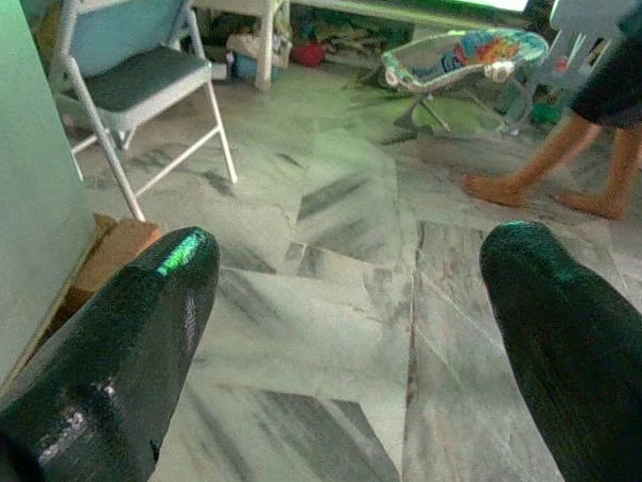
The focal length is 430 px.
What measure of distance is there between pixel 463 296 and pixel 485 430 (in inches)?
13.82

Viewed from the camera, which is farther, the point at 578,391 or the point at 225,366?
the point at 225,366

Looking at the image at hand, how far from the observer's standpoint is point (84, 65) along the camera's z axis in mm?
888

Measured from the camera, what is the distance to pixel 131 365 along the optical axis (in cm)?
6.1

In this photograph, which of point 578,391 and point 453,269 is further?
point 453,269

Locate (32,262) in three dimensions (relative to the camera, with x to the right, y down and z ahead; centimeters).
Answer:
(-44.0, 3.3, 65.0)

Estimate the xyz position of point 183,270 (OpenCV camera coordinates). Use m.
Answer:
(-0.026, 0.005, 0.081)

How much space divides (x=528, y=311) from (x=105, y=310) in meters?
0.075

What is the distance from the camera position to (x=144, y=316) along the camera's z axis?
2.59 inches

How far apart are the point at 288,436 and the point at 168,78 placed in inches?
32.98

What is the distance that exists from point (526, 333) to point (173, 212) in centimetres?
126.0

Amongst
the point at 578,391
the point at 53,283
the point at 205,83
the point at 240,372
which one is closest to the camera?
the point at 578,391

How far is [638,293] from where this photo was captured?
124.7cm

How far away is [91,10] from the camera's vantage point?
2.460 ft

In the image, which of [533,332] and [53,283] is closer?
[533,332]

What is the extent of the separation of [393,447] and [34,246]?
723 millimetres

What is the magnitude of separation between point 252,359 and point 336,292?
0.280 metres

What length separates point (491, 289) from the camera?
10.2 centimetres

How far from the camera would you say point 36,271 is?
66.0 centimetres

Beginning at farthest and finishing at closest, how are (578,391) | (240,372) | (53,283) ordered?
1. (240,372)
2. (53,283)
3. (578,391)

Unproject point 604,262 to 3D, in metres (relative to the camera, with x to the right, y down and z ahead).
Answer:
(0.865, 0.066, 1.326)

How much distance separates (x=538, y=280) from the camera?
0.080m

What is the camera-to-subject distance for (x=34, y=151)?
63.5cm
